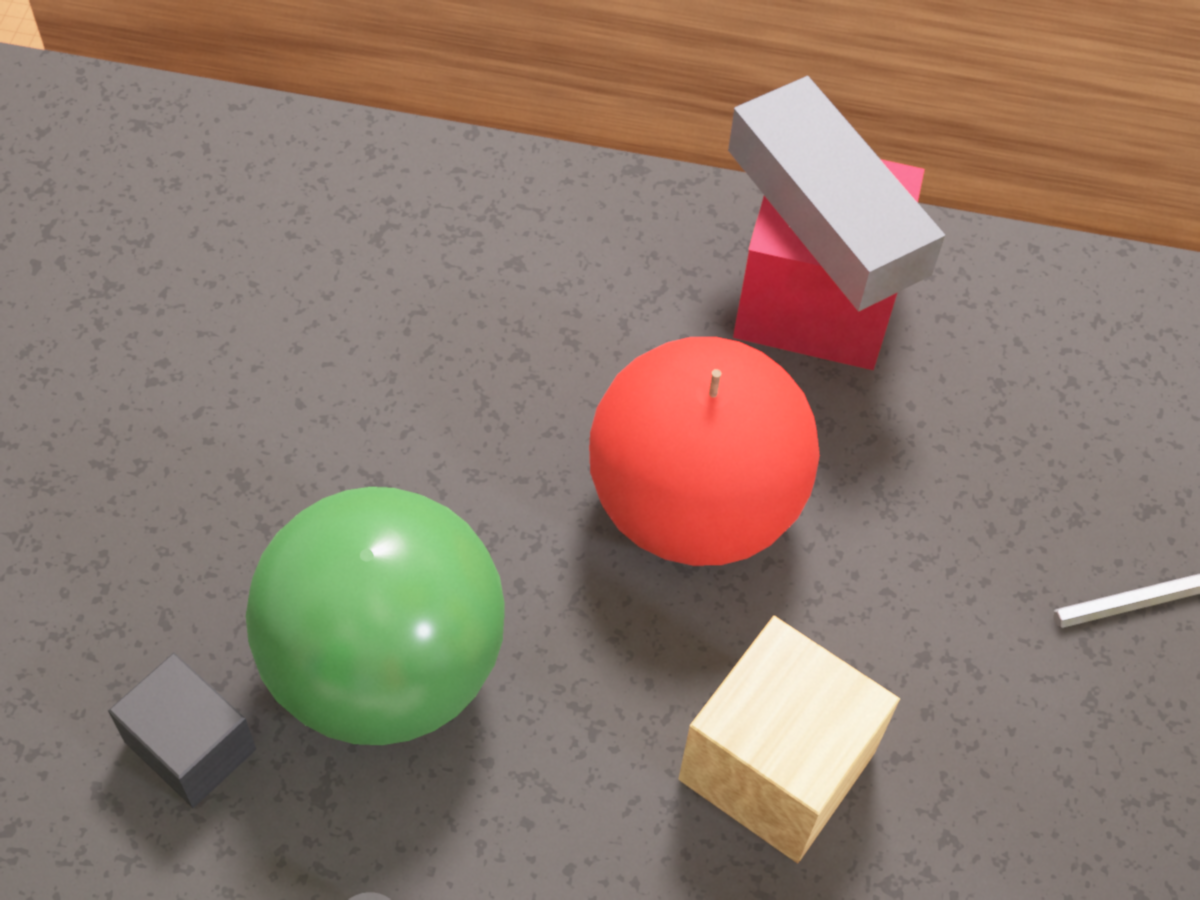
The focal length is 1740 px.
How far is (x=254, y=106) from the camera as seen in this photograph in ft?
1.976

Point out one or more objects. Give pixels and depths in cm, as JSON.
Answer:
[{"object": "cube", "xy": [785, 738], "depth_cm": 44.7}, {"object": "ball", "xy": [375, 616], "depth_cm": 43.2}]

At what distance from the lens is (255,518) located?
519 mm

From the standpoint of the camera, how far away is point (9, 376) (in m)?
0.541

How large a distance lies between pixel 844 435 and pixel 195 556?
20.0 centimetres

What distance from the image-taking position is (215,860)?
465 millimetres

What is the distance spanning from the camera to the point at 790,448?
0.478 m

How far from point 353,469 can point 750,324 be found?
13.2 centimetres

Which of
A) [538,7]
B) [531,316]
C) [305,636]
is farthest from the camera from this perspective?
[538,7]

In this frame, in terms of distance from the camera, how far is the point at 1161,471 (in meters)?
0.539

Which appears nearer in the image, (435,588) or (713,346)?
(435,588)

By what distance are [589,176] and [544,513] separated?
132 millimetres

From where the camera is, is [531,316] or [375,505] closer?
[375,505]

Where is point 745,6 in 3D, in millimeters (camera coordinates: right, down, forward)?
(62, -189, 743)

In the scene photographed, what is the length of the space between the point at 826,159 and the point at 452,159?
0.466 feet

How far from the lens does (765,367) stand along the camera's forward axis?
0.487 meters

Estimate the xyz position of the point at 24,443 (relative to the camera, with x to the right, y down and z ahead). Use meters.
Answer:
(-0.175, -0.002, 0.529)

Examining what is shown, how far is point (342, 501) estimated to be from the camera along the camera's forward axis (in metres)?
0.453
